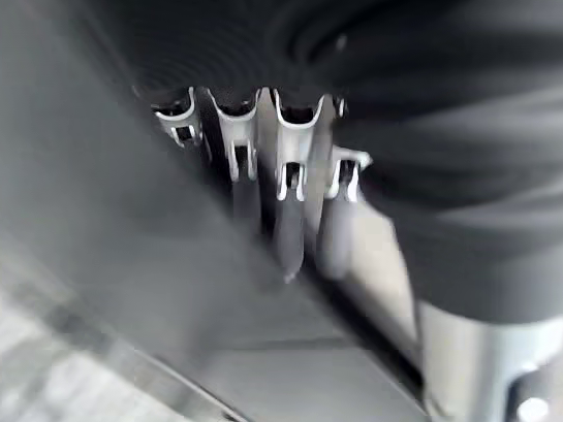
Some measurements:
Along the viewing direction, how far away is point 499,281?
0.075 meters.
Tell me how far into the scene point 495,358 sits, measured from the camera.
0.089 meters.
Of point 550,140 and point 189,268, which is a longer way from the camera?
Point 189,268.
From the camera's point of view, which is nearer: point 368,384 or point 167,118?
Point 167,118.
